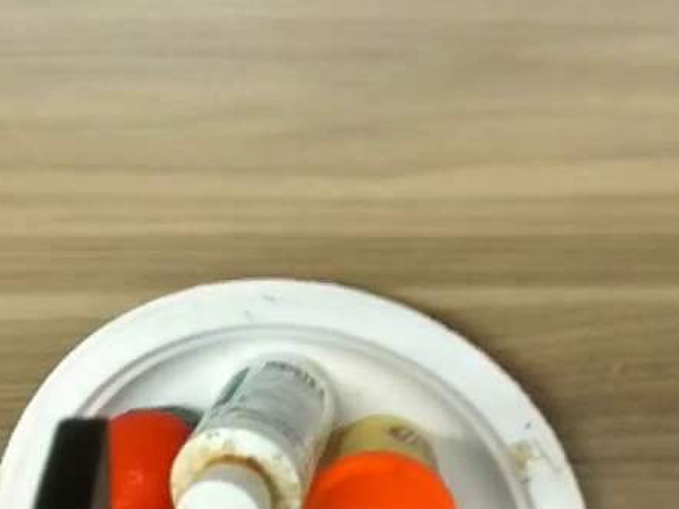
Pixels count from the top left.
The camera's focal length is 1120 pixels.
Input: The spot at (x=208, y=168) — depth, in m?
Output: 0.398
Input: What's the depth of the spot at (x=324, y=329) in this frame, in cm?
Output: 39.9
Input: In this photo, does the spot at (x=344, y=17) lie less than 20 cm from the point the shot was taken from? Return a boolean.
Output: false
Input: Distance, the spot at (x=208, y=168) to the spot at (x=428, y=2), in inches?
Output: 3.7
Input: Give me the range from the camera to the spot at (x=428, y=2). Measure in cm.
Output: 37.8
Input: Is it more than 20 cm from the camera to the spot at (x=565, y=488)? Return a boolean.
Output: true
